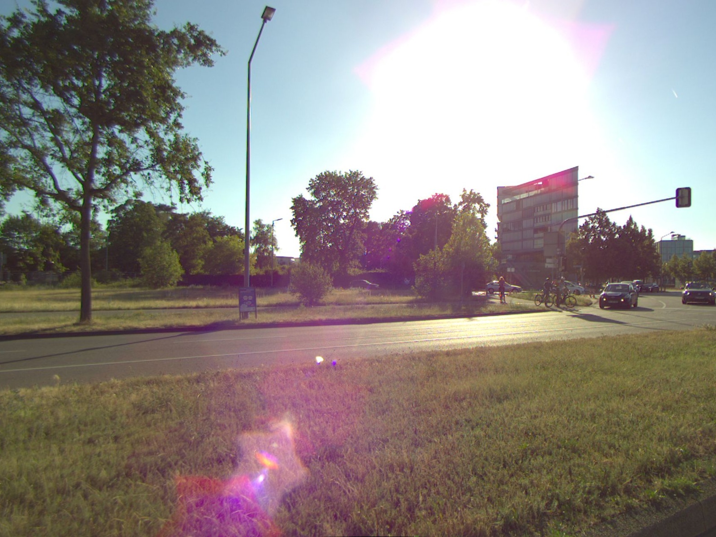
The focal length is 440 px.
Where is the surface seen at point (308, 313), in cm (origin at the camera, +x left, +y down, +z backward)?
(190, 166, -1701)

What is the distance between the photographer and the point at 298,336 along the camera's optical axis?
37.7ft

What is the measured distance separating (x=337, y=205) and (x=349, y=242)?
8150 mm

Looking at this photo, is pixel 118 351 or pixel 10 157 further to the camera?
pixel 10 157

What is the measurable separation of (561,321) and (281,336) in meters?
9.77

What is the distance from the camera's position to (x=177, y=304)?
71.2 feet

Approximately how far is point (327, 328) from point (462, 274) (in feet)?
73.4

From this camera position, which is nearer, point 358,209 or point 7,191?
point 7,191

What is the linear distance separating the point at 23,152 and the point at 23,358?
31.0ft

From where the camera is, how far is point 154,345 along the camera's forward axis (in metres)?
10.2

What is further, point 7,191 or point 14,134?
point 7,191

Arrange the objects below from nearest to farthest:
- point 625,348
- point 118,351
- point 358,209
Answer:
point 625,348
point 118,351
point 358,209

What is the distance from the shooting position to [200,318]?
1507 cm

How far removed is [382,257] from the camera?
7117 cm

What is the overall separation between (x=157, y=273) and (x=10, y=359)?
4481cm

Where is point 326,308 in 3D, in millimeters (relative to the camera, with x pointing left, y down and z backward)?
(1363, 1718, -19605)

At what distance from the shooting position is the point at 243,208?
16.8 meters

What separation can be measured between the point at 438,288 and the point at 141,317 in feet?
62.5

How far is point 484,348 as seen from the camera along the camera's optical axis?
7.21 meters

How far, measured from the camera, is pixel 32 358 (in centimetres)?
835

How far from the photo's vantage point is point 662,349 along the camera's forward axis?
745 centimetres

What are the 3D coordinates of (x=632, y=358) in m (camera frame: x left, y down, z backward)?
(-4.11, 1.29, -6.40)

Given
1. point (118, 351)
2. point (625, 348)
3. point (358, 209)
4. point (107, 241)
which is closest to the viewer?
point (625, 348)
